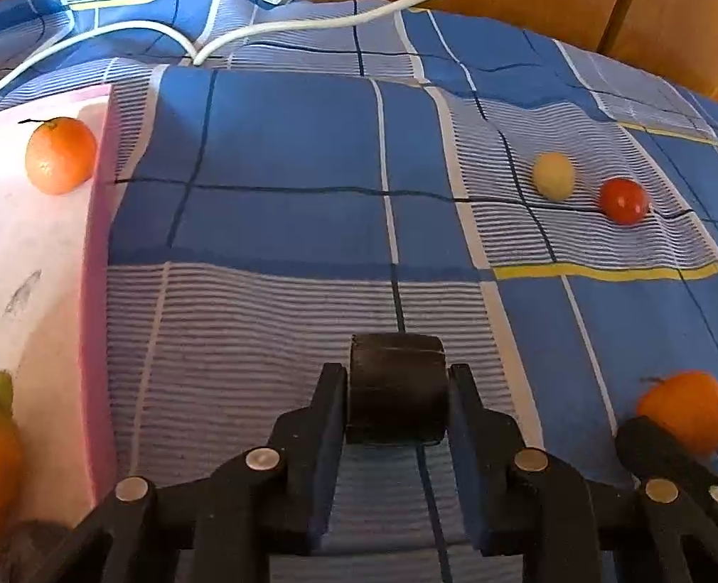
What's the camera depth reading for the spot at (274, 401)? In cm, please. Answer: Around 14.0 cm
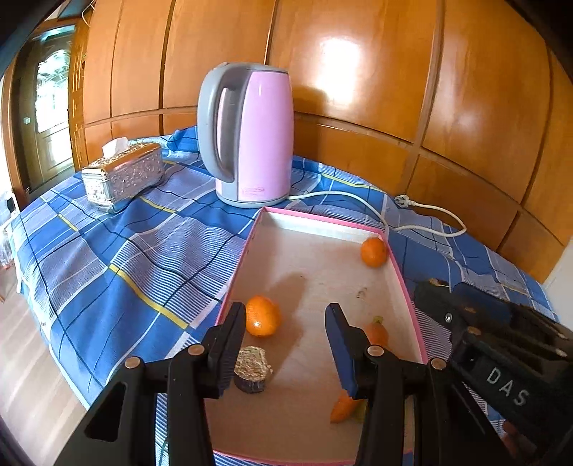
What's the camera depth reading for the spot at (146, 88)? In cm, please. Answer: Around 49.7 cm
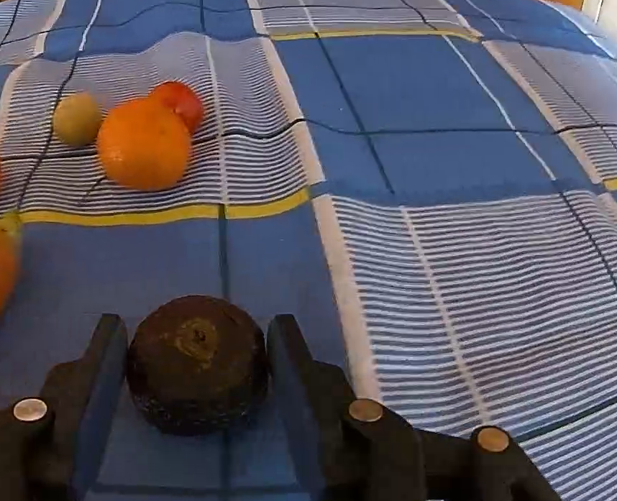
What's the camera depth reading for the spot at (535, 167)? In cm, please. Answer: Around 21.2 cm
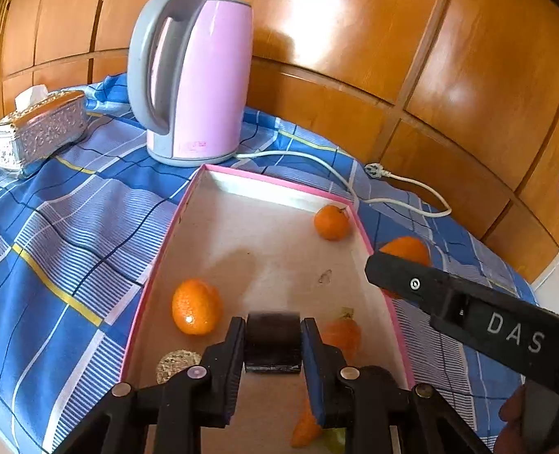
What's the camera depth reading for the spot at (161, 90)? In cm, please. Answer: Around 24.5 cm
